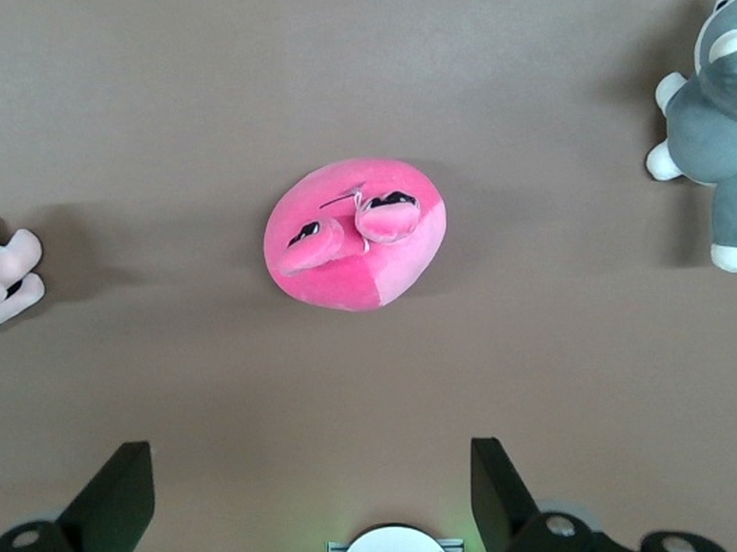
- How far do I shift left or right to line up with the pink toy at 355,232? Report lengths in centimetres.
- Right by 2.0 cm
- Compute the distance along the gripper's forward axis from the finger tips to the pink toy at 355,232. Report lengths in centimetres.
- Approximately 30.9 cm
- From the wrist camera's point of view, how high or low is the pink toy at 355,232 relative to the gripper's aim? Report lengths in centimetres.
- Up by 4.1 cm
